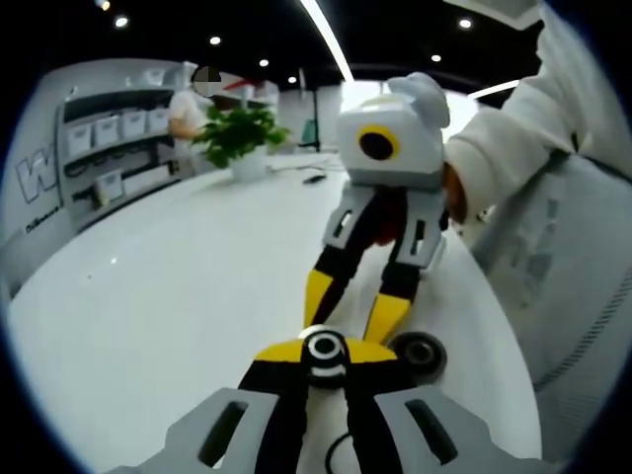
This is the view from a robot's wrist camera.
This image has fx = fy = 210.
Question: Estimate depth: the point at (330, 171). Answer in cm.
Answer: 81.2 centimeters

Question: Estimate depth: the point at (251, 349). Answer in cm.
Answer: 13.7 centimeters

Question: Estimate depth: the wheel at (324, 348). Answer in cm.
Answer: 12.2 centimeters

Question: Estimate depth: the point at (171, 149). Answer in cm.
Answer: 209.2 centimeters

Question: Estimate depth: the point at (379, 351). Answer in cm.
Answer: 8.8 centimeters

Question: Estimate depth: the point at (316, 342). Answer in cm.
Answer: 12.3 centimeters

